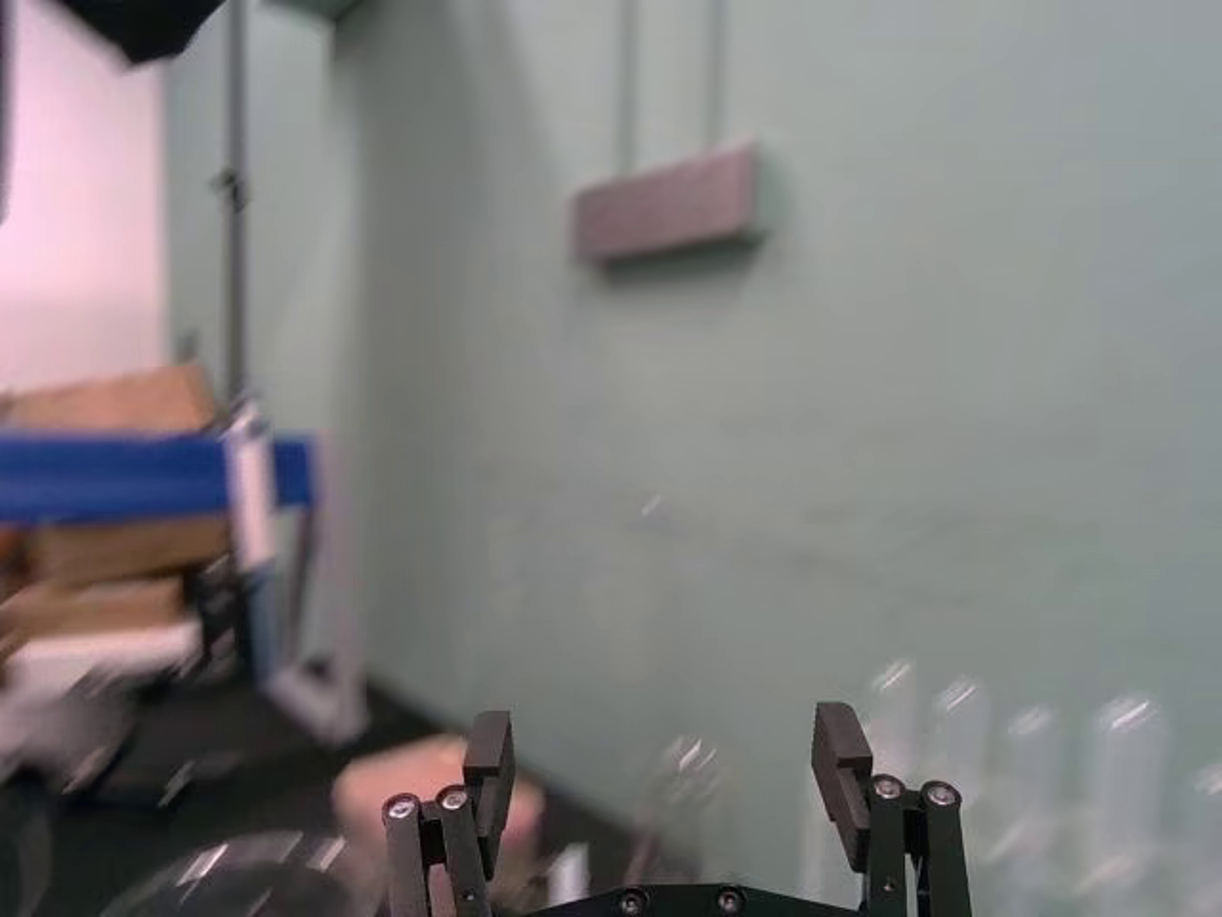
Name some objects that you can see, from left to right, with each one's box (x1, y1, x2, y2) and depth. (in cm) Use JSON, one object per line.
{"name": "cardboard box", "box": [0, 579, 183, 640], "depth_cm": 154.9}
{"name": "blue metal frame", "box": [0, 432, 315, 525], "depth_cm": 54.6}
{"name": "cardboard box", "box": [10, 365, 229, 586], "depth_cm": 167.8}
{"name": "pink object", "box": [332, 736, 544, 917], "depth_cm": 51.9}
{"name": "pink electrical box", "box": [573, 143, 762, 262], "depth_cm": 77.1}
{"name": "clear plastic bottle", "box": [991, 707, 1064, 917], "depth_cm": 22.8}
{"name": "clear plastic bottle", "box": [1079, 695, 1169, 915], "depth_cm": 20.4}

